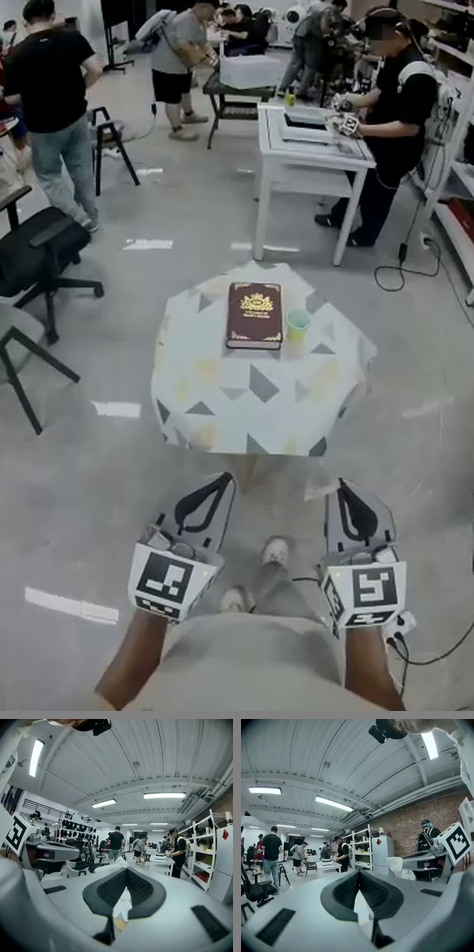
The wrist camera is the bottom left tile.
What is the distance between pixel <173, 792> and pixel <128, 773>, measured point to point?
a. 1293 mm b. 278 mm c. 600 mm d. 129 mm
a
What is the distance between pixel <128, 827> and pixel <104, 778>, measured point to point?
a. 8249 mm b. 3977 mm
b
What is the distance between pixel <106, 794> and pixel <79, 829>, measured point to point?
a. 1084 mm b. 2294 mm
b
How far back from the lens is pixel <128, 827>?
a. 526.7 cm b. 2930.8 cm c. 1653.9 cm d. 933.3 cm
a
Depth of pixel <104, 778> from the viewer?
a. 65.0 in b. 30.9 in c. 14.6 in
a
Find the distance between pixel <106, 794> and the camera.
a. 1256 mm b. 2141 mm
b
